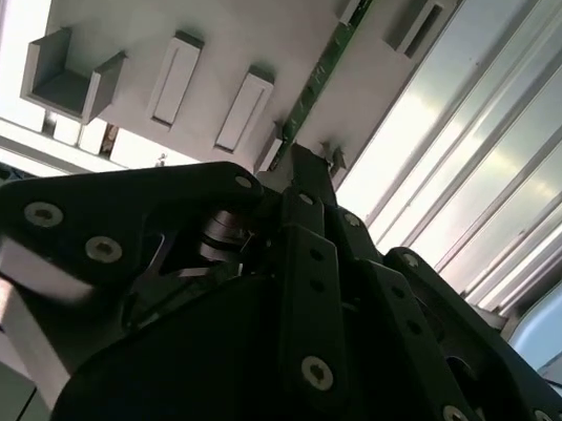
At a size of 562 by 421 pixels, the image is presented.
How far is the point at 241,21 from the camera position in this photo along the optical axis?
0.774 ft

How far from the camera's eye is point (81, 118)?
22.9cm

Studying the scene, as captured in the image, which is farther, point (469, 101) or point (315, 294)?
point (469, 101)

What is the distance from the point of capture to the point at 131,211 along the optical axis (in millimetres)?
85

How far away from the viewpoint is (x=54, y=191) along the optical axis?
7.9 centimetres

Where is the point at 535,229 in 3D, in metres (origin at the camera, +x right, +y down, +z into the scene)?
(0.200, 0.015, 0.329)

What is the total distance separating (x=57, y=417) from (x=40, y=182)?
0.148 ft

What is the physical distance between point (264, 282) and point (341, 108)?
0.656 ft

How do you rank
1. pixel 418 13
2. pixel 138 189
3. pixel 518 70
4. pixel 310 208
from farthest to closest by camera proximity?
1. pixel 518 70
2. pixel 418 13
3. pixel 310 208
4. pixel 138 189

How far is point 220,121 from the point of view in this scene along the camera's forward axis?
0.270 meters

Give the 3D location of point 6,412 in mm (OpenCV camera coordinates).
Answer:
(-878, 645, 1331)

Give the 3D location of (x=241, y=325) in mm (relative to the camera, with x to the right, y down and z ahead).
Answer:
(-7, 21, 78)

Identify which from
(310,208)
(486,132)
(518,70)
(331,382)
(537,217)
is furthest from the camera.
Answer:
(537,217)

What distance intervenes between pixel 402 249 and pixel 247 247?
0.048 metres

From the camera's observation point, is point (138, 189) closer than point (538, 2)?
Yes

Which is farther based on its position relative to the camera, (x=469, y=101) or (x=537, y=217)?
(x=537, y=217)

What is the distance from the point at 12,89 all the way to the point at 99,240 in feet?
0.830

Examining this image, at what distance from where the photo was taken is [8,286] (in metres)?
0.071

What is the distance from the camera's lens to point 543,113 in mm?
276

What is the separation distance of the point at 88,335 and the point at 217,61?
21.0 cm

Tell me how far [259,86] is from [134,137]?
0.321ft

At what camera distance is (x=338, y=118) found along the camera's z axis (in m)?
0.271

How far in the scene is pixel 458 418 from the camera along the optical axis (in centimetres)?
6.9
